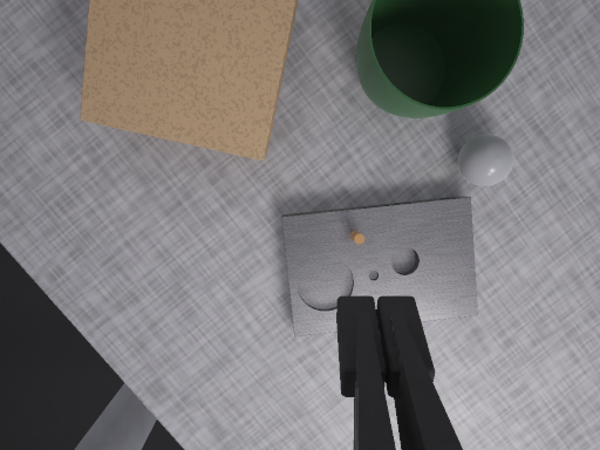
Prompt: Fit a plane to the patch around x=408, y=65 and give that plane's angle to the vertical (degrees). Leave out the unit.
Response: 90

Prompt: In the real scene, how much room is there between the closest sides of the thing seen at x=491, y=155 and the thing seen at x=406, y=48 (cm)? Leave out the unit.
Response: 3.4

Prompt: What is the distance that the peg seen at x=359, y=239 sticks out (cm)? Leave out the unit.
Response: 1.9

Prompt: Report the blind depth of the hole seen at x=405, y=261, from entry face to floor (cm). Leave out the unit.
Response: 0.9

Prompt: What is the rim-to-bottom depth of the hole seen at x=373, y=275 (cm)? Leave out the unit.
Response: 0.4

